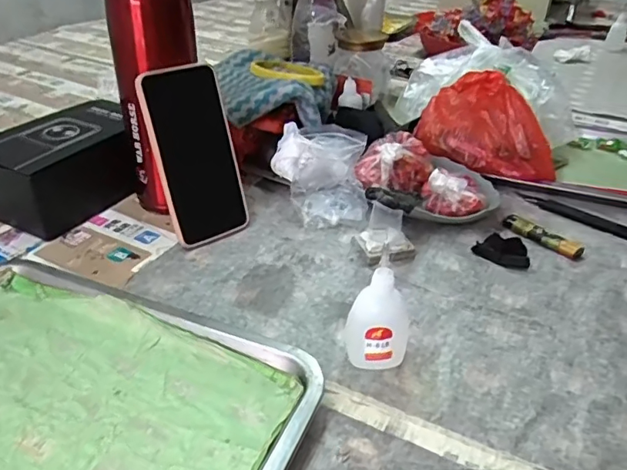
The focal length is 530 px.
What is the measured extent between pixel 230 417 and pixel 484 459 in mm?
163

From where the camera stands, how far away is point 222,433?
1.109 feet

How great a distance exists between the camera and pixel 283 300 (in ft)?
1.474

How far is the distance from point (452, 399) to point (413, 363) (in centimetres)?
4.1

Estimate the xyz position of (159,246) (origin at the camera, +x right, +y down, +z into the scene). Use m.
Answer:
(-0.149, 0.012, 0.511)

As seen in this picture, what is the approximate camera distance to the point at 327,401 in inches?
14.37

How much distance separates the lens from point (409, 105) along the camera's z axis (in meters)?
0.707

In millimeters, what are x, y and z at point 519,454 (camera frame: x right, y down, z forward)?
(130, 138, 332)

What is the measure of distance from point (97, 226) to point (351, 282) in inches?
10.48

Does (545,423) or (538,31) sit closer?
(545,423)

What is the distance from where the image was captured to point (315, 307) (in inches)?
17.48

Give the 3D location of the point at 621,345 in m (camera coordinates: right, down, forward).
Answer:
(0.240, 0.086, 0.412)

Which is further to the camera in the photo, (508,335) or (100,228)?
(100,228)

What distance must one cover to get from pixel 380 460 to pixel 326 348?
9.8 cm

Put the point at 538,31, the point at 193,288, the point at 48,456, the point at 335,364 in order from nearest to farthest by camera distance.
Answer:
the point at 48,456 → the point at 335,364 → the point at 193,288 → the point at 538,31

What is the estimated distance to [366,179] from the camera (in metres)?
0.566

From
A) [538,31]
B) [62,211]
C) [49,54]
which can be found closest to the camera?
[62,211]

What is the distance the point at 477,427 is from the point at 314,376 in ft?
0.370

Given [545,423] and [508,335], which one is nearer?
[545,423]

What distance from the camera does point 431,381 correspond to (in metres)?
0.381

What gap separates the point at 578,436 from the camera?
1.126ft

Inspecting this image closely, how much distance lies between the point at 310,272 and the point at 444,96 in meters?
0.281

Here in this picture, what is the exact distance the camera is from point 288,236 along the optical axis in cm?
52.9
